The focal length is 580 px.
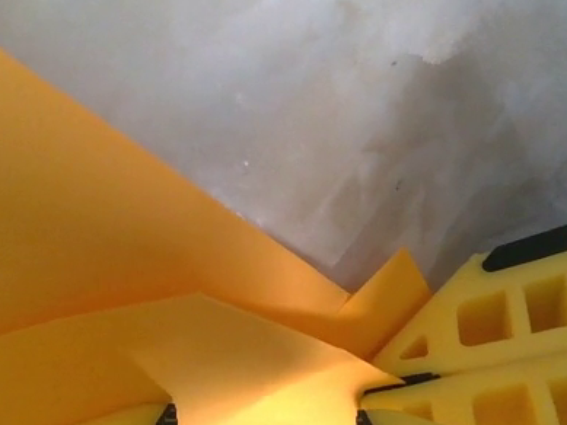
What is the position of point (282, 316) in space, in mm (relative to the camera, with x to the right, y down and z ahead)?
(0, 18, 102)

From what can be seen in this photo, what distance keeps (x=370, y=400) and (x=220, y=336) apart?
0.036 m

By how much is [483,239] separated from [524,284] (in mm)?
26

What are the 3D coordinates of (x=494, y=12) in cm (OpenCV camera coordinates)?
(4.2, -4.0, 11.7)

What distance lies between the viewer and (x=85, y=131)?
0.076 metres

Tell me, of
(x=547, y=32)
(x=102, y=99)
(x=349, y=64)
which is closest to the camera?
(x=102, y=99)

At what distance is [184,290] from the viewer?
0.090 m

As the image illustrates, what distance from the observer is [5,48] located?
2.76 inches

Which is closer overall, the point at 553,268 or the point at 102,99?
the point at 102,99

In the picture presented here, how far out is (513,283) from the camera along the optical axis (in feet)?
0.368

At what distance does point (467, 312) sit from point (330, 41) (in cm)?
6.0

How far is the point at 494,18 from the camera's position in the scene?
11.7cm

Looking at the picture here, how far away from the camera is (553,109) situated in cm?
13.7

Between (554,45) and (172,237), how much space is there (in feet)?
0.322

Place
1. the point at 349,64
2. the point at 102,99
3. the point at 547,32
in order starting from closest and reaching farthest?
1. the point at 102,99
2. the point at 349,64
3. the point at 547,32

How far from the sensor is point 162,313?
8.4cm

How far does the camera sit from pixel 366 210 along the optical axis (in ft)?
0.368

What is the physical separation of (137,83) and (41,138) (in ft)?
0.051

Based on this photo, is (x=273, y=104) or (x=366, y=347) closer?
(x=273, y=104)

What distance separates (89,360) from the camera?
80mm

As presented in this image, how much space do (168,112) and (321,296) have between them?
4.5cm

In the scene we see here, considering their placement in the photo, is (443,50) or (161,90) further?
(443,50)

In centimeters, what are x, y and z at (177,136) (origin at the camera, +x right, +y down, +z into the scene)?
(-1.6, -1.1, 8.6)
